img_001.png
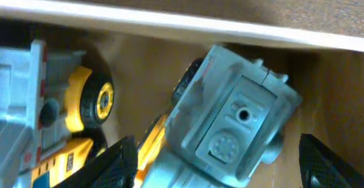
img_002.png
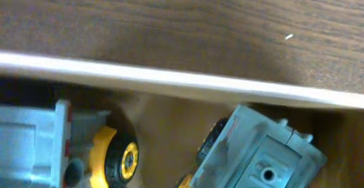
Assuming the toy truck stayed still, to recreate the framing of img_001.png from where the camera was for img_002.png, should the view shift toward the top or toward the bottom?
toward the bottom
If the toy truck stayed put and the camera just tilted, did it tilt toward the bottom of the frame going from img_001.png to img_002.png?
no
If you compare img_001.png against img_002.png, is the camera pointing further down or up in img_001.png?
down
